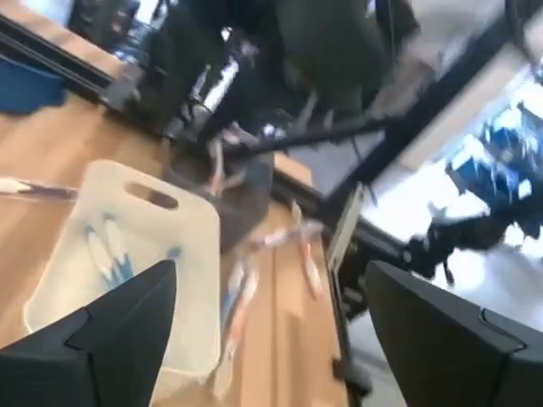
<question>Estimate the distance between the camera and the surface at (x=523, y=139). (in millimeters) No need to be exact.</question>
<answer>4023 mm</answer>
<question>Estimate the distance between the camera and the surface at (x=269, y=285). (in millimeters) No need to be exact.</question>
<answer>485 mm</answer>
<question>Estimate the distance between the camera and the surface at (x=261, y=34). (in millimeters) No need to be exact.</question>
<answer>201 mm</answer>
<question>Estimate the distance between the camera and the surface at (x=181, y=243). (in millimeters) No need to be exact.</question>
<answer>413 mm</answer>
